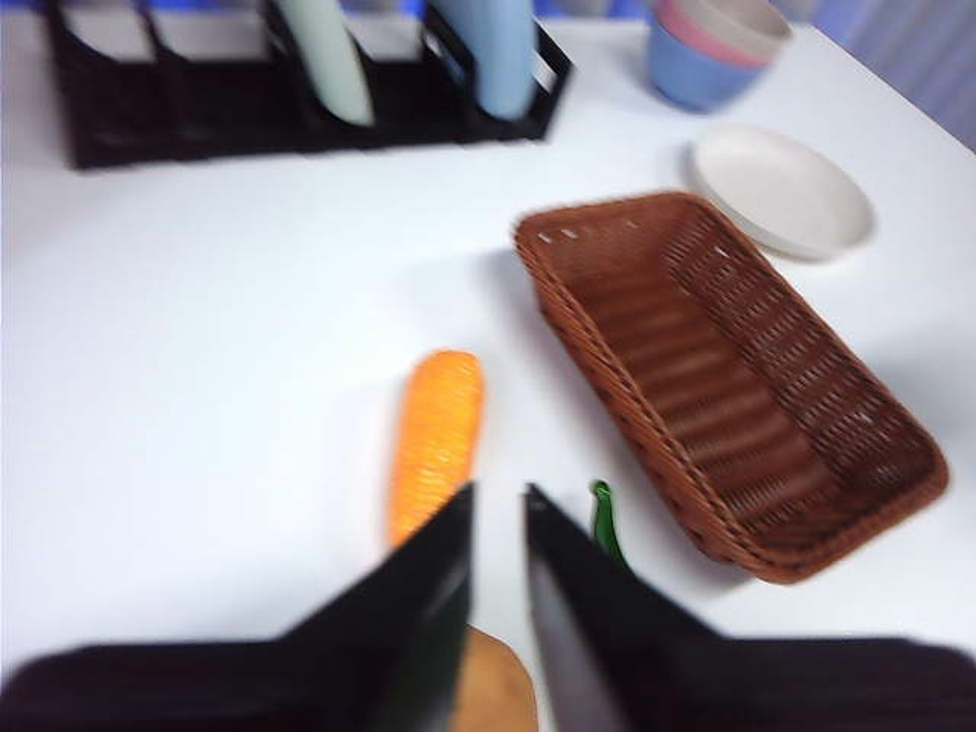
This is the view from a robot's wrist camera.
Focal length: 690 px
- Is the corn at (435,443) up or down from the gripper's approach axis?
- down
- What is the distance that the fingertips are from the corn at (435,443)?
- 24.2 centimetres
